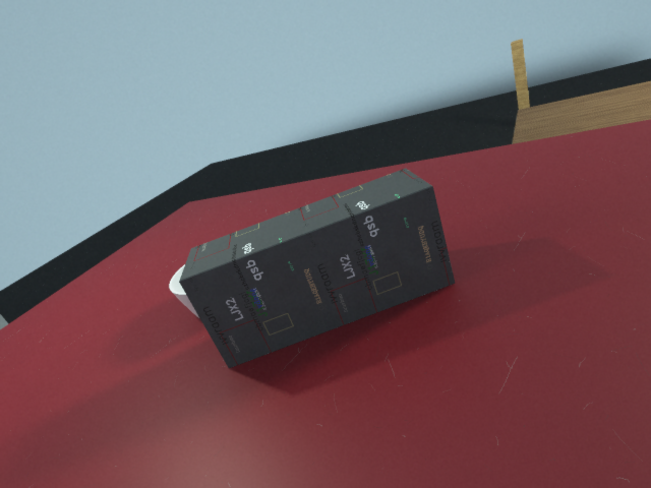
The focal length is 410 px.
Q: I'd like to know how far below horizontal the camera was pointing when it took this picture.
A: 25°.
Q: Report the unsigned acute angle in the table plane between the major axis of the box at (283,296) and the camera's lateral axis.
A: 9°.
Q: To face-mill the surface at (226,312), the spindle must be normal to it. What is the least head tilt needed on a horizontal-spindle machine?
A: 0°.
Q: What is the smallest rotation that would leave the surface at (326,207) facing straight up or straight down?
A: 0°.
